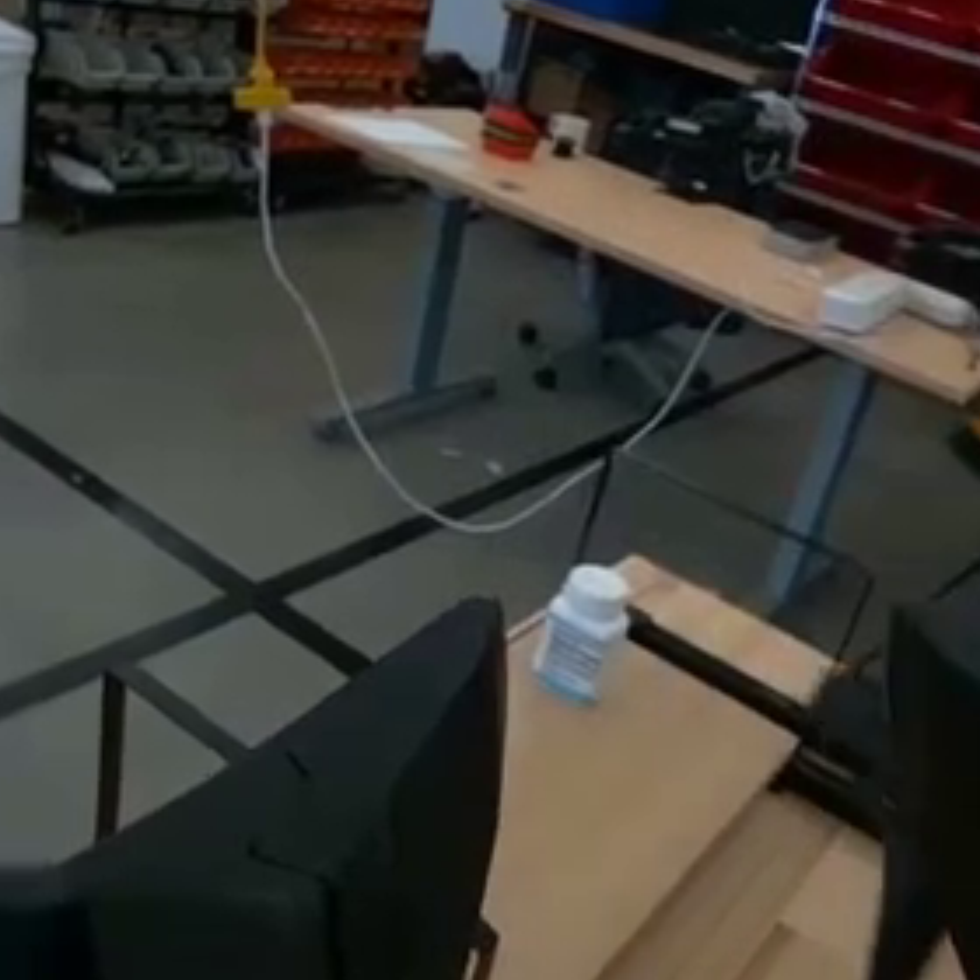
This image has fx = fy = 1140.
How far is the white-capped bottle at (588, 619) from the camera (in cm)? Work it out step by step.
Actual span ≈ 8.8 cm
Edges: (555, 689), (612, 569)
Apparent span = √((612 − 555)² + (689 − 569)²) = 133 px
Distance from the camera = focal length × actual span ÷ apparent span = 1140 × 8.8 ÷ 133 = 75.4 cm
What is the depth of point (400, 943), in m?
0.07
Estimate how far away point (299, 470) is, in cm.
282.1
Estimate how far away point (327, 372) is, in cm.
339.1
